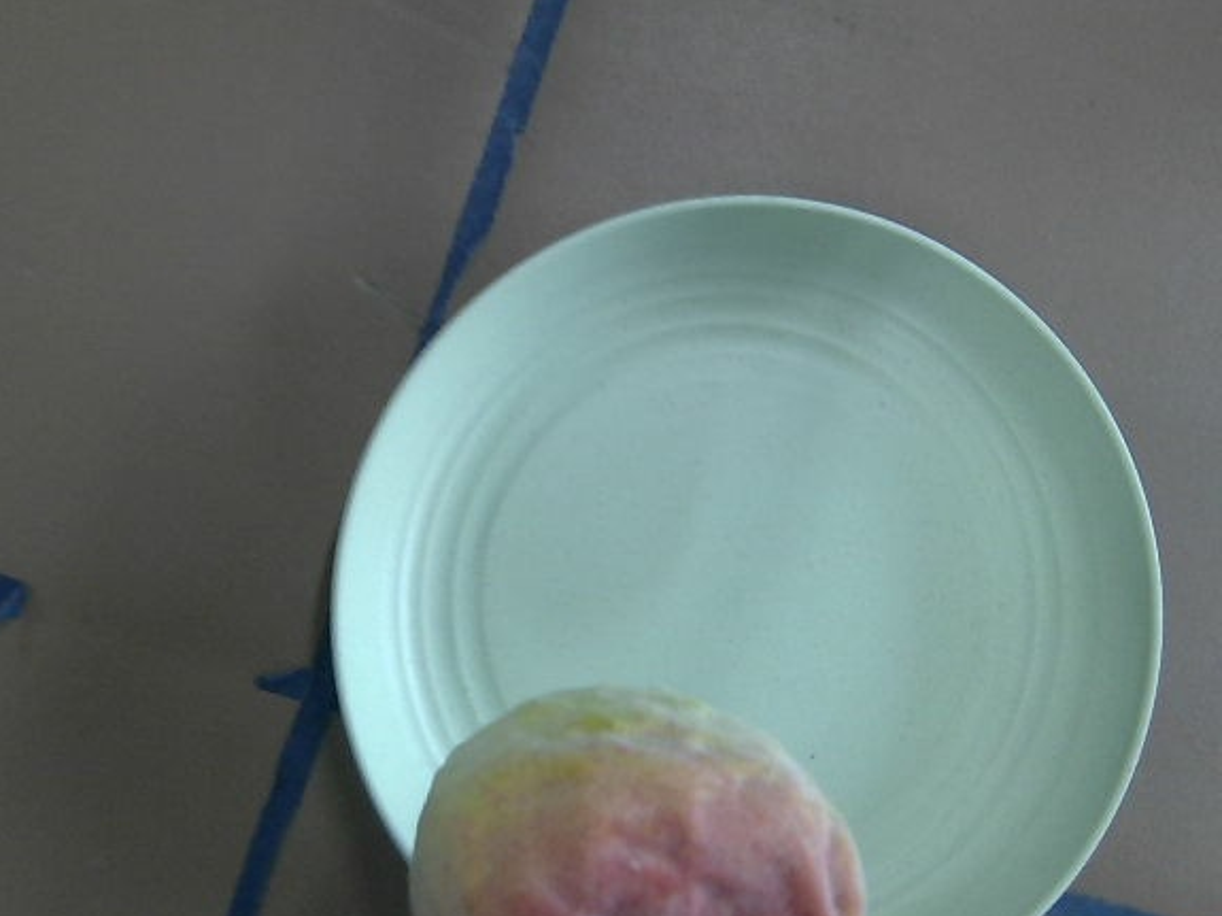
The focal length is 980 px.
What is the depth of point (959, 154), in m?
0.311
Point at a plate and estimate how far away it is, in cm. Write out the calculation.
Pixel: (747, 453)
Opposite edges: (357, 473), (1159, 644)
Apparent size = √((1159 − 357)² + (644 − 473)²) = 820 px
True size ≈ 22.8 cm
Distance = focal length × true size ÷ apparent size = 980 × 22.8 ÷ 820 = 27.2 cm
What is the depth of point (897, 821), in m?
0.286
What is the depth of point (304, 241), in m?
0.298
